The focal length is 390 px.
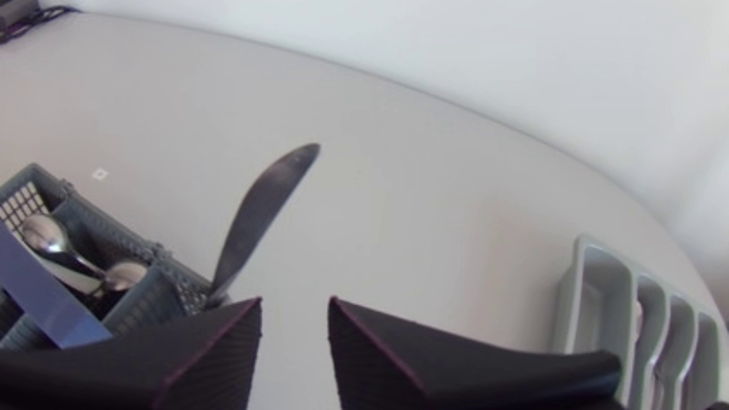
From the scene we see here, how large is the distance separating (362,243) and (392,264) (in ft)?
0.120

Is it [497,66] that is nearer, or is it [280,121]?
[280,121]

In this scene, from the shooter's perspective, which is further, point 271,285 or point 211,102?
point 211,102

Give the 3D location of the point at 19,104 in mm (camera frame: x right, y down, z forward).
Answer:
(-558, -172, 443)

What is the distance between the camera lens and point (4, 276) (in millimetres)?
91

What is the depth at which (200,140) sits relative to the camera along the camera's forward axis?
0.450m

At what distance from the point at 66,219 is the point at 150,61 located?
0.443 meters

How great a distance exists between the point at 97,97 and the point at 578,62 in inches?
28.58

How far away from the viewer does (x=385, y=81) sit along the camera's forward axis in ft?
1.999

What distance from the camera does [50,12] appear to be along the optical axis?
650 mm

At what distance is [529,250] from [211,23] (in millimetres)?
652

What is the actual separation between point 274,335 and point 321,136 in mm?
266

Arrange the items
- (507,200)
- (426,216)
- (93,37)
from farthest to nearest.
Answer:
(93,37)
(507,200)
(426,216)

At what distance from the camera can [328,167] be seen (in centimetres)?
45.6

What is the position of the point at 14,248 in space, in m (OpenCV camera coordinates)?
(-0.124, 0.016, 0.098)

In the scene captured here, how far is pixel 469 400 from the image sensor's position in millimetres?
39

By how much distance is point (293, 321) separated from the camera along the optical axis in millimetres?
327

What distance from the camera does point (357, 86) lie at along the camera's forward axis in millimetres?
585

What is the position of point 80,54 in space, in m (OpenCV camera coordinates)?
(-0.522, -0.291, 0.554)

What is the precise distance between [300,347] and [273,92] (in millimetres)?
373

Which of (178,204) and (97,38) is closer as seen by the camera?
(178,204)

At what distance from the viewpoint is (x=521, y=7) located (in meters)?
0.474

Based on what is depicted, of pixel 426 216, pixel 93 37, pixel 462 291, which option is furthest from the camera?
pixel 93 37
